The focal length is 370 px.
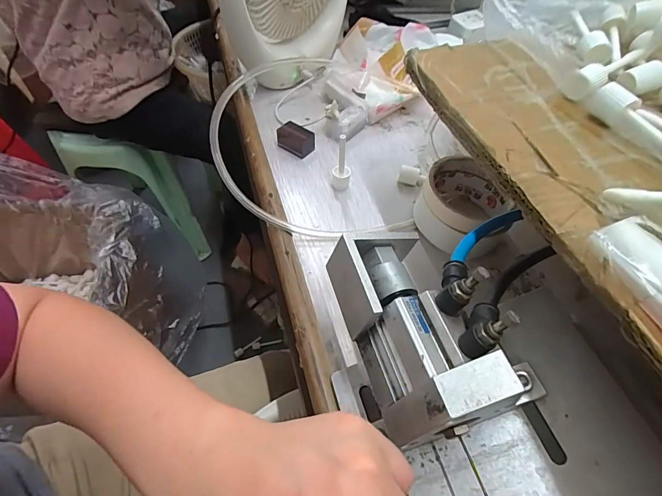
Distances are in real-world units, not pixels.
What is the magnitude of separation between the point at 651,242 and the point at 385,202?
0.247 metres

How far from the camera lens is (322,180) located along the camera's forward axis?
408 millimetres

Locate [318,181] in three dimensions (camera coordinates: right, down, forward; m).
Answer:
(-0.014, -0.073, 0.408)

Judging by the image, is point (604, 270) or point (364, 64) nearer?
point (604, 270)

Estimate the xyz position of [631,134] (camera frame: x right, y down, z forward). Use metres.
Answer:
(0.181, -0.069, 0.225)

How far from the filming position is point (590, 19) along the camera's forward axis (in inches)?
12.41

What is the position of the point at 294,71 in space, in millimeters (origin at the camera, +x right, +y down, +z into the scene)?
(-48, -235, 497)

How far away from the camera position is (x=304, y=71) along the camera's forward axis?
0.505 metres

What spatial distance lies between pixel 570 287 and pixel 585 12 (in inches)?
9.12

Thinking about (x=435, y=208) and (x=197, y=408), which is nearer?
(x=197, y=408)

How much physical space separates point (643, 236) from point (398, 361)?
0.130m

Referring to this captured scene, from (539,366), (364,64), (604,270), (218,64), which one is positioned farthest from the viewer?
(218,64)

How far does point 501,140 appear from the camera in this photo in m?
0.227

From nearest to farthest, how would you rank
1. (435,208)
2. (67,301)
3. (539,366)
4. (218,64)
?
(539,366) → (67,301) → (435,208) → (218,64)

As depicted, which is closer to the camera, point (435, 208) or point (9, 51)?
point (435, 208)

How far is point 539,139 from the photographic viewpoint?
229 millimetres

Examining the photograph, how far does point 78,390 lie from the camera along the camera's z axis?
0.674 ft

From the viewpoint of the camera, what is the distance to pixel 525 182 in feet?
0.669

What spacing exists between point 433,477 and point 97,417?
0.188 metres

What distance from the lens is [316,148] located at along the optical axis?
0.442 metres

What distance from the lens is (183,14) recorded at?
0.886 metres

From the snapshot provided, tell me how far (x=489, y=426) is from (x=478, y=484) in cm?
3.2

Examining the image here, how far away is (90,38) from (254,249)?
0.557 m
